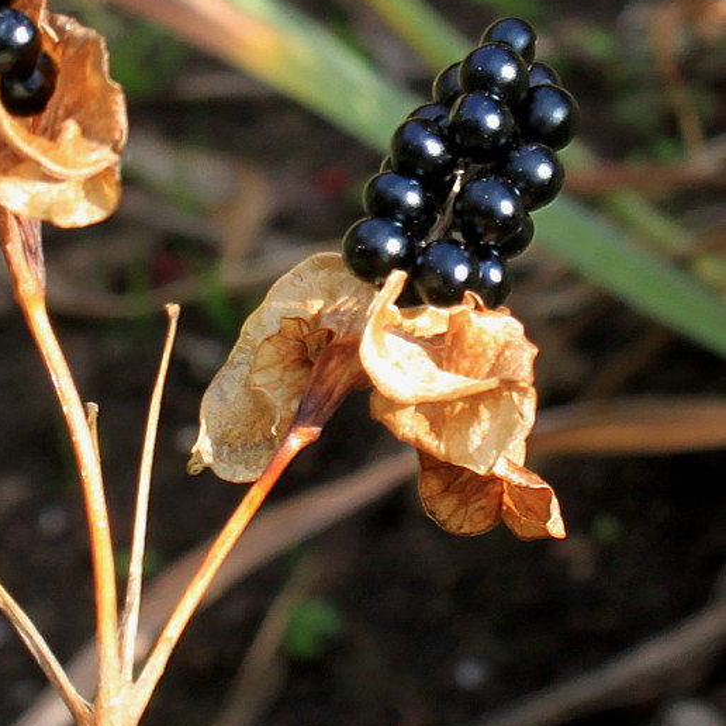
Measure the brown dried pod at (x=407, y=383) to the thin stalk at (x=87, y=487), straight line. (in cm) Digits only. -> 2.4
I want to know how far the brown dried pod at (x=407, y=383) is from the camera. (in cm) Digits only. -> 15.4
